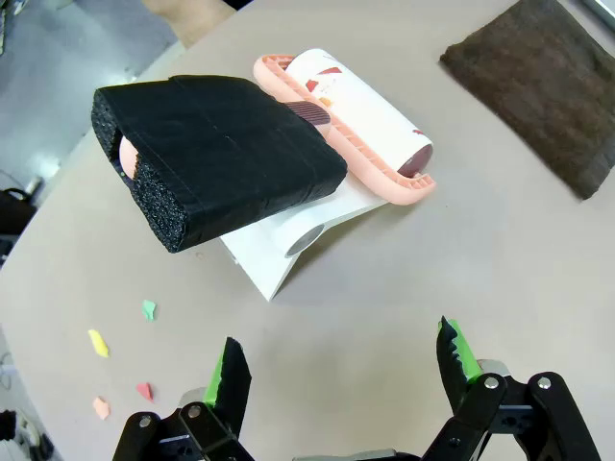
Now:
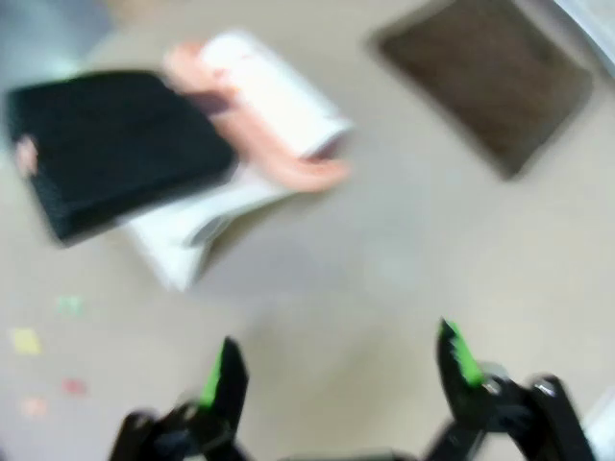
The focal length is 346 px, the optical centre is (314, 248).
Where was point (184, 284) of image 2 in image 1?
[270, 295]
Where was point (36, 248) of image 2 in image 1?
[111, 253]
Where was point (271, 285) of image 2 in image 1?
[355, 297]
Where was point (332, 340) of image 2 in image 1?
[412, 352]
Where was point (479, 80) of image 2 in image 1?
[549, 98]
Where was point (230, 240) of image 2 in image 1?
[315, 252]
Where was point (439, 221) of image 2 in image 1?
[517, 237]
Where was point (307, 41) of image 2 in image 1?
[385, 59]
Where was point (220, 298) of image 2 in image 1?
[304, 308]
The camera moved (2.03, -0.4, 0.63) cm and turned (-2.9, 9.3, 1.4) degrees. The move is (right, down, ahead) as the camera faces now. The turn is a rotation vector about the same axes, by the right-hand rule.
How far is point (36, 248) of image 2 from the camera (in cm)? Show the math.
In image 1: (111, 253)
Lens distortion: too large to triangulate
Depth by eye ≈ 24.4 cm
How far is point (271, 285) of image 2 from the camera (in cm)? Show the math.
In image 1: (355, 297)
Lens distortion: small
Without the rotation = (355, 297) rotated by (2.9, -9.3, -1.4) degrees = (300, 279)
Disparity in x = 300 − 271 = 29 px
Pixels from centre = 300 − 314 = -14 px
Depth = (focal length × move right − pixels from centre × move ahead) / disparity = (346 × 2.03 − (-14) × 0.63) / 29 = (702.38 − (-8.82)) / 29 = 711.2 / 29 = 24.5 cm
